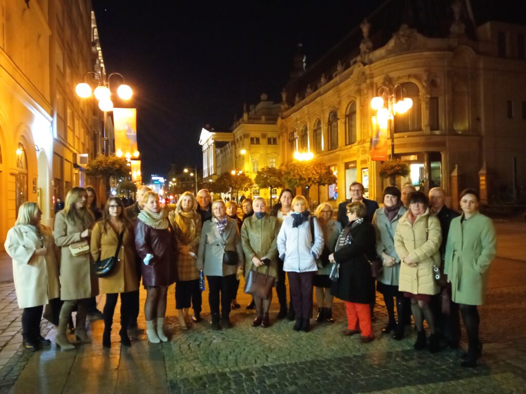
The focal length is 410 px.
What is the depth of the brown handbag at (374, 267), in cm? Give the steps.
Edges: (366, 256), (375, 278)
Physical size: about 28.3 cm
Size in the image = sqrt((375 - 366)^2 + (278 - 256)^2) = 24 px
Distance from the camera = focal length * physical size / size in the image = 410 * 28.3 / 24 = 483.5 cm
